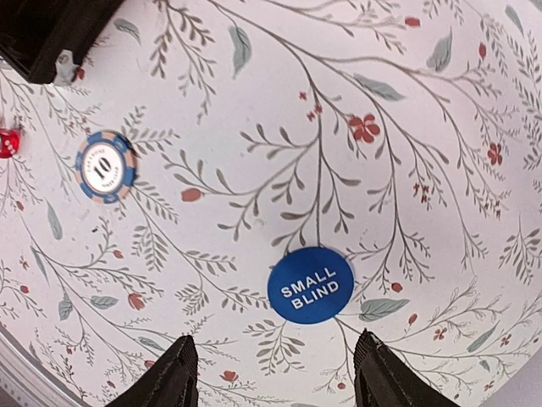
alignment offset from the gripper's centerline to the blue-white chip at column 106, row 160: Left by 90 millimeters, up by 49 millimeters
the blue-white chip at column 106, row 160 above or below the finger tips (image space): Above
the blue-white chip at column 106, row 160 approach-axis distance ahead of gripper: 71 millimeters
